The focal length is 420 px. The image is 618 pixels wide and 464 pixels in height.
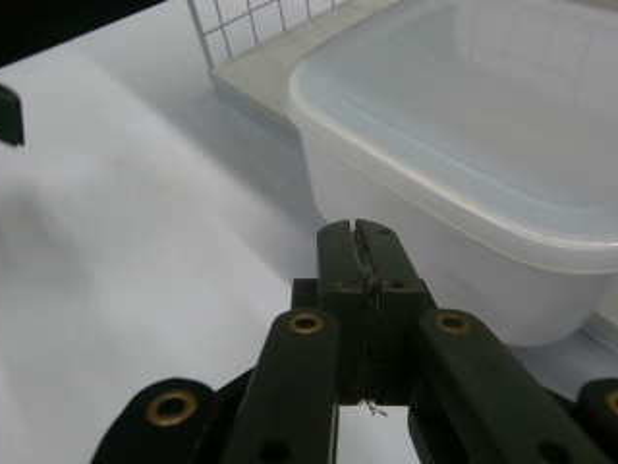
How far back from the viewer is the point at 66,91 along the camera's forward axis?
0.318m

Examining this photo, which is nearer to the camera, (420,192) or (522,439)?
(522,439)

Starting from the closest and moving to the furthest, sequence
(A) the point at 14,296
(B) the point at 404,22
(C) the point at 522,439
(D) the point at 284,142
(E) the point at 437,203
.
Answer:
(C) the point at 522,439 < (E) the point at 437,203 < (B) the point at 404,22 < (A) the point at 14,296 < (D) the point at 284,142

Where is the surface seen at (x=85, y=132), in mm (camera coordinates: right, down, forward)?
(-149, -66, 282)

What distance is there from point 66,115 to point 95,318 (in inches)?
7.03

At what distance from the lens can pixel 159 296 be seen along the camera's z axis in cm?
19.4

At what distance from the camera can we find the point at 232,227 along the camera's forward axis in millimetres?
215

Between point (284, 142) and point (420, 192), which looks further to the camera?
point (284, 142)

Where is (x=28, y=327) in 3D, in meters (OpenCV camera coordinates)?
(-0.127, 0.043, 0.191)

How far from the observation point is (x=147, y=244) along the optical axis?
21.5cm

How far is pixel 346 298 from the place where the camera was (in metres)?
0.076

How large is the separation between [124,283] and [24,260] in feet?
0.202

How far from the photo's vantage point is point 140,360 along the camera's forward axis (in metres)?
0.175

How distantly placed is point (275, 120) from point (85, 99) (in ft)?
0.516

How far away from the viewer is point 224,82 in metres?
0.277

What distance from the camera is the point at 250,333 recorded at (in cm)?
17.7

